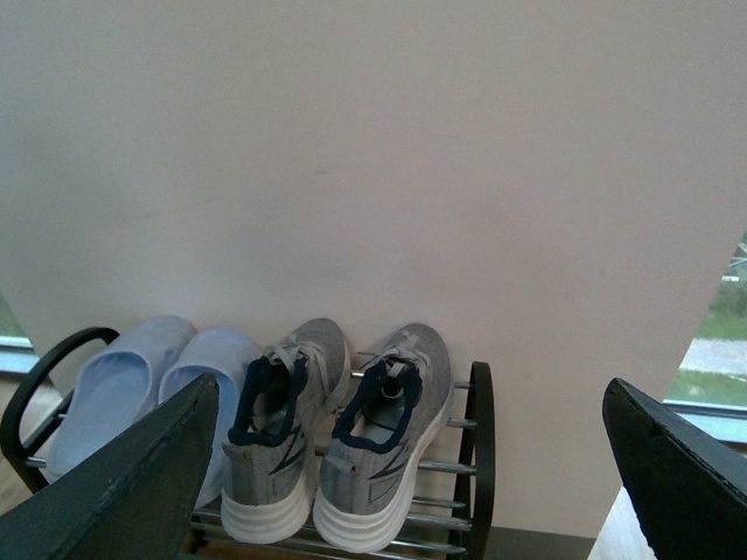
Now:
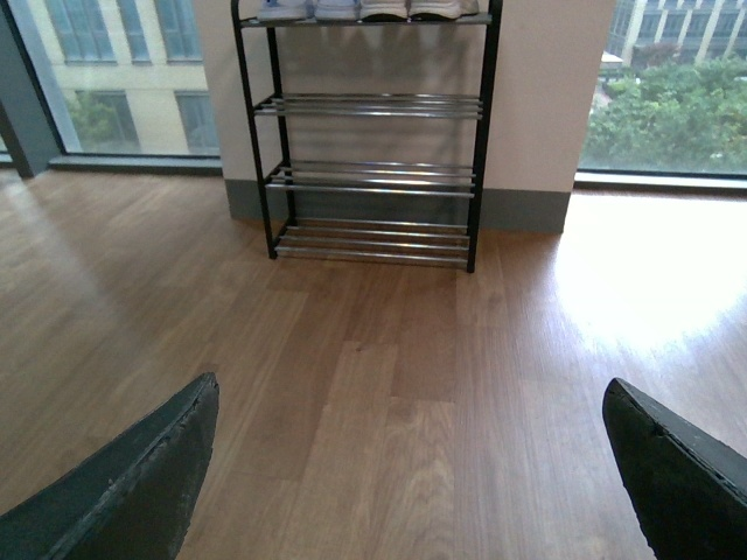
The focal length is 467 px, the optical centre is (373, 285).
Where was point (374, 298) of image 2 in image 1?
hidden
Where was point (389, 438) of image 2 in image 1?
hidden
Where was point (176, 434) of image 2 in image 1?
on the gripper
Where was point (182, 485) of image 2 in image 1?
on the gripper
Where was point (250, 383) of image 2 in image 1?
hidden
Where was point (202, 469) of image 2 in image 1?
on the gripper
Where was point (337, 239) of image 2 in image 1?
hidden
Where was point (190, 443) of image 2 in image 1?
on the gripper
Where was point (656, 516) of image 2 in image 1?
on the gripper
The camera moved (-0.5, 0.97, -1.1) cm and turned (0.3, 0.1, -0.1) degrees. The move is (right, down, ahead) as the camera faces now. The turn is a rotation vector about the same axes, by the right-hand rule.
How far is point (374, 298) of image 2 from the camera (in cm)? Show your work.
Match in image 1: hidden, so can't triangulate
Depth ≈ 102.3 cm
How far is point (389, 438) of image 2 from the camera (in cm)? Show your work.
Match in image 1: hidden, so can't triangulate
Depth ≈ 70.6 cm
